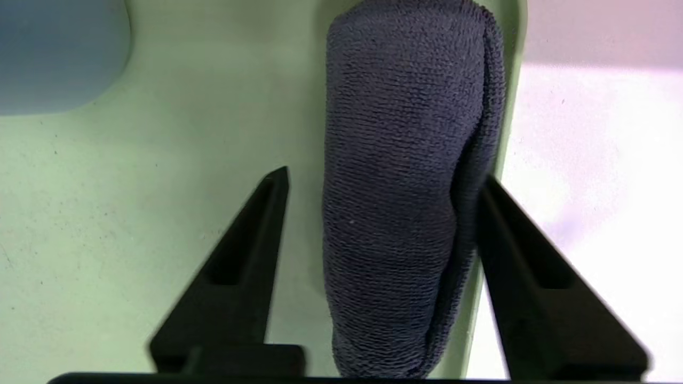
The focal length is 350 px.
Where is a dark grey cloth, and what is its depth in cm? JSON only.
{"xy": [416, 79], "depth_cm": 10.0}
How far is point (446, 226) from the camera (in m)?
0.110
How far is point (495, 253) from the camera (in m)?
0.109
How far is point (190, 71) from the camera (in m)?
0.147
